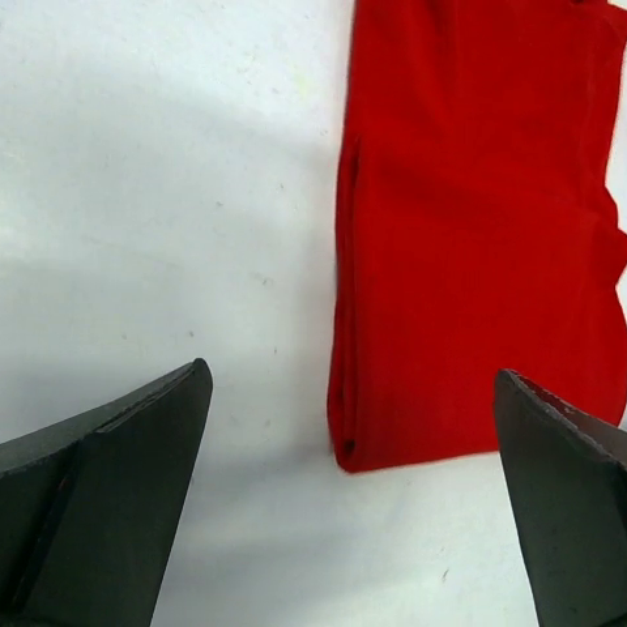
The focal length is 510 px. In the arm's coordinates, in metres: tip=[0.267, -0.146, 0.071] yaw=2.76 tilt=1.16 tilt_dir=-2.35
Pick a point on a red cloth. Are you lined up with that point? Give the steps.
Red cloth: pixel (483, 251)
Spot straight below the gripper: (250, 376)
Gap right in the image ≈ 0.122 m
Gap up in the image ≈ 0.067 m
Image right, in the arm's axes = (cos(yaw), sin(yaw)) = (cos(2.76), sin(2.76)) = (-0.928, 0.372)
Image up, in the arm's axes = (-sin(yaw), cos(yaw)) = (-0.372, -0.928)
Move = gap right × image right + gap up × image up = 0.122 × (-0.928, 0.372) + 0.067 × (-0.372, -0.928) = (-0.138, -0.017) m
Target = tip + move = (0.267, -0.146) + (-0.138, -0.017) = (0.129, -0.163) m
Length of the move = √((-0.138)² + (-0.017)²) = 0.139 m
Lined up (within 0.02 m)? 0.139 ≥ 0.02, so no
